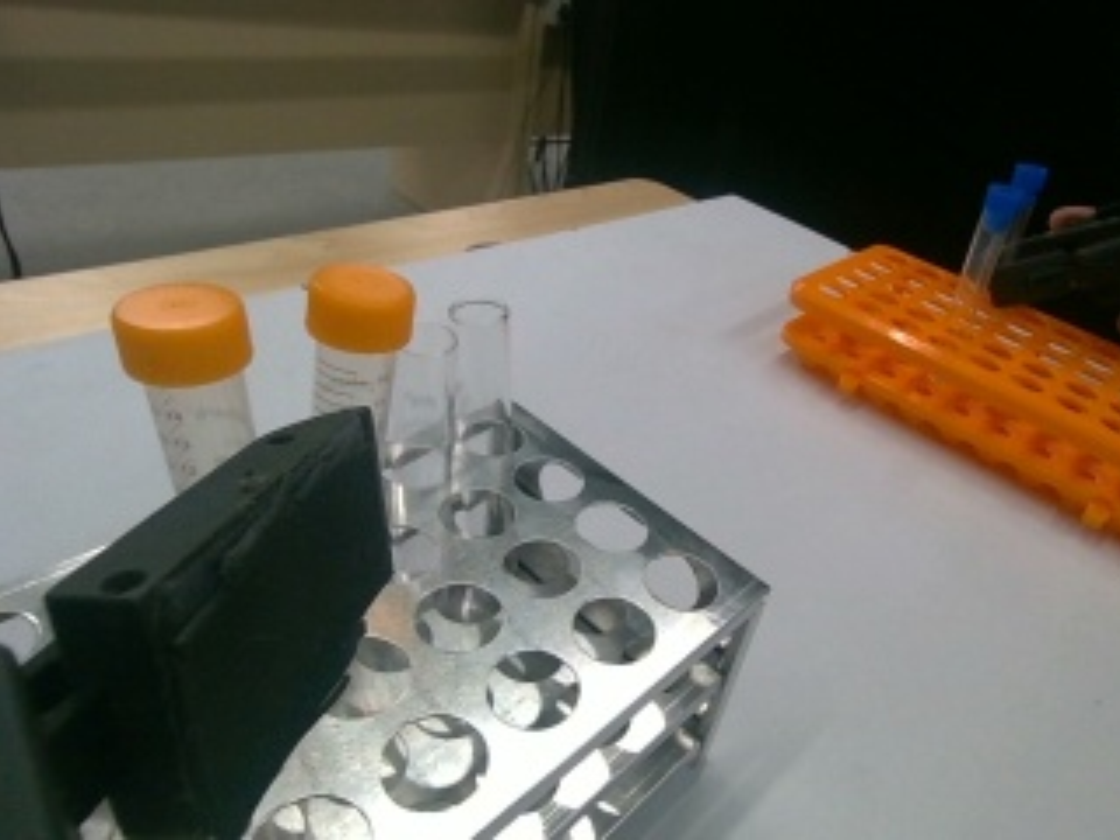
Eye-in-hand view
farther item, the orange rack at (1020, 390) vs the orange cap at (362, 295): the orange rack
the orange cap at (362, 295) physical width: 20 mm
